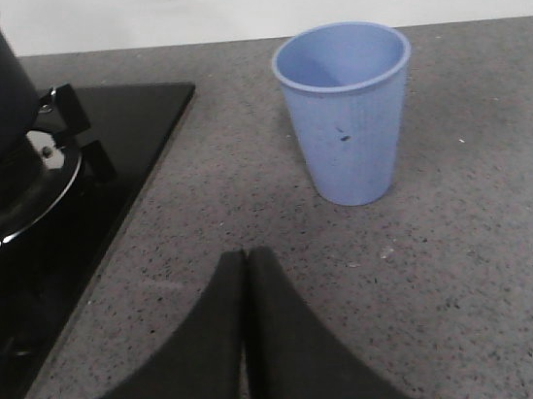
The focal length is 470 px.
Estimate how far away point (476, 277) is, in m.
0.279
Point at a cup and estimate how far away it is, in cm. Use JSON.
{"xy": [340, 73], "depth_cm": 32.5}
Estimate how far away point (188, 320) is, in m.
0.076
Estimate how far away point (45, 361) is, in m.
0.293
